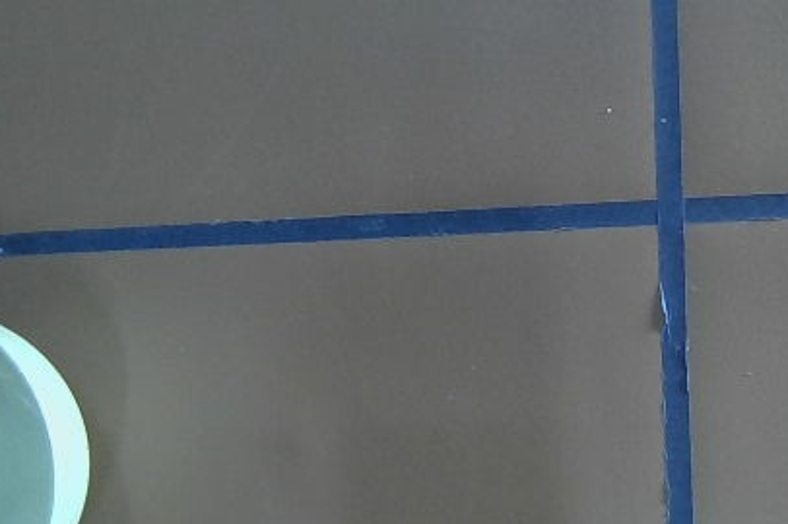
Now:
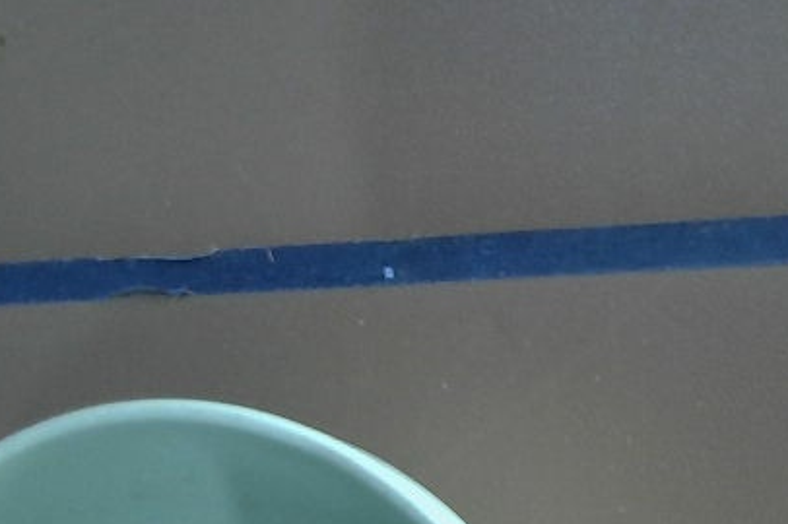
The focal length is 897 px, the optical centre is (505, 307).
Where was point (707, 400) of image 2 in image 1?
[143, 313]
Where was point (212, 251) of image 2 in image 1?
out of view
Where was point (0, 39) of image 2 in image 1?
out of view
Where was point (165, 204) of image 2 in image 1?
out of view
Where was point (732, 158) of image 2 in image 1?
[157, 196]
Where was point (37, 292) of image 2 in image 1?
out of view
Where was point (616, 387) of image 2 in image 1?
[103, 307]
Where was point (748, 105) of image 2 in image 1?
[164, 170]
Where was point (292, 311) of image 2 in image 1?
out of view
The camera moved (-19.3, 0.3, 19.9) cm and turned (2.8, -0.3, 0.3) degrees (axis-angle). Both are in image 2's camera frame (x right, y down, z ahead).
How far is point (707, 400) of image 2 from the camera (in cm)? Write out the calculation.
In image 1: (143, 313)
Lens distortion: small
With the camera's turn undone = (143, 313) rotated by (-2.8, 0.3, -0.3) degrees = (148, 359)
Shift in x = 148 - 707 = -559 px
Pixels from centre = 148 - 505 = -357 px
Depth = (focal length * move right - pixels from centre * move ahead) / shift = (897 * (-19.3) - (-357) * 19.9) / (-559) = (-17312.1 - (-7104.3)) / (-559) = -10207.8 / (-559) = 18.3 cm
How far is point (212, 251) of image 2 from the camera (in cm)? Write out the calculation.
In image 1: out of view, so can't triangulate
Depth ≈ 20.0 cm
